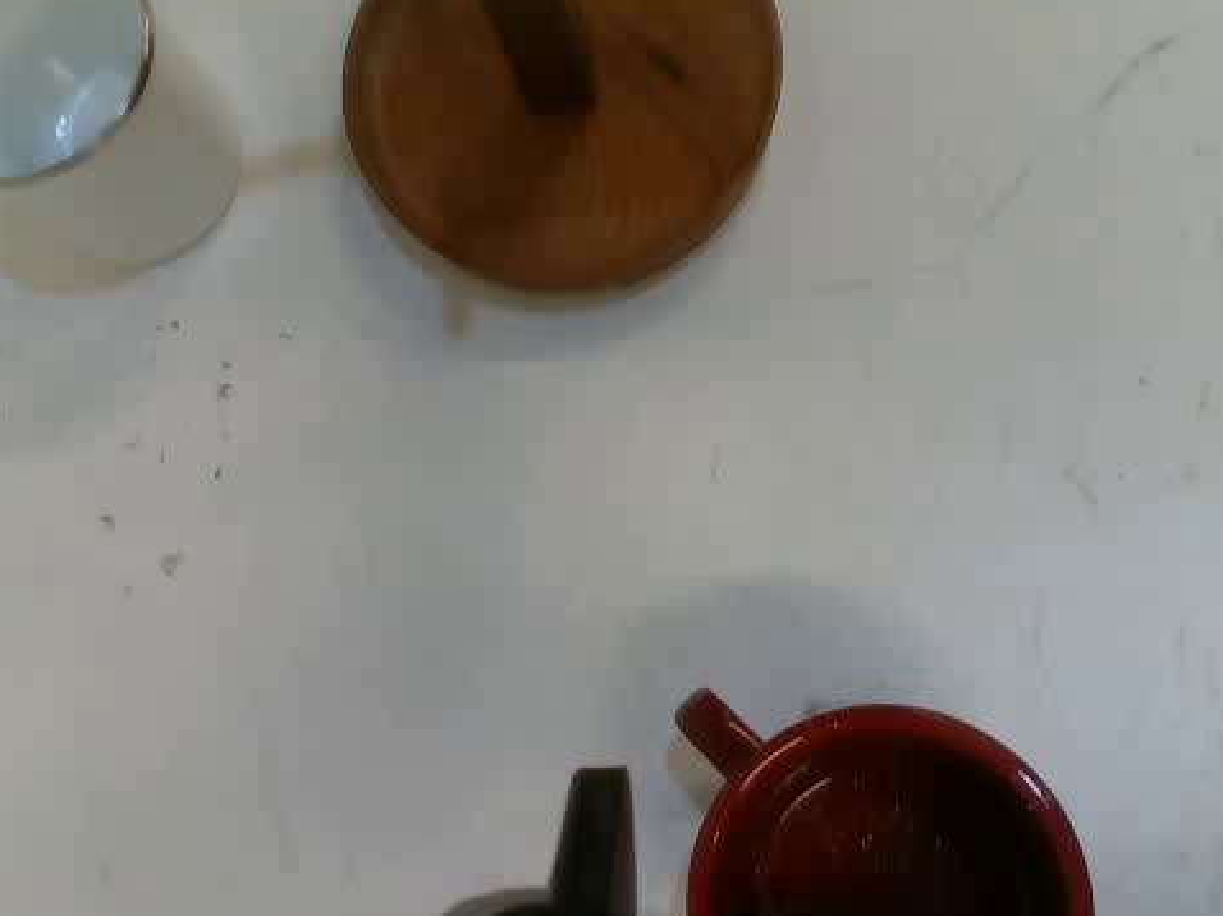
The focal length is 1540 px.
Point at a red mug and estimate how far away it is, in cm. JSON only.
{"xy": [891, 878], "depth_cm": 45.5}
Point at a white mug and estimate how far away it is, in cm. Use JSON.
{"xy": [49, 98], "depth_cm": 53.9}
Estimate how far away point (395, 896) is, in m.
0.490
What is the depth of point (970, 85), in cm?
51.9
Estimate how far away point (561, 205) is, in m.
0.519
